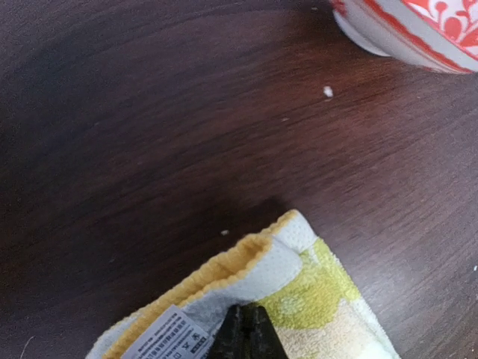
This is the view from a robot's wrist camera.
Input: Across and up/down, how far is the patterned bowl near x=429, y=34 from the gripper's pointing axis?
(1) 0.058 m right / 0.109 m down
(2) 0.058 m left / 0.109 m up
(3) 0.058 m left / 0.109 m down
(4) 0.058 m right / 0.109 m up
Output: 4
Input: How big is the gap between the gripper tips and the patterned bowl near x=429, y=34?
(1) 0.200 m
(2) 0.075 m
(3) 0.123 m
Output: 3
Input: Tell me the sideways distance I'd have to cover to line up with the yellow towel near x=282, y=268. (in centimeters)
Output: 1.2 cm right
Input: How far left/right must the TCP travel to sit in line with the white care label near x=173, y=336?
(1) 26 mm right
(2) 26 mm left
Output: 2
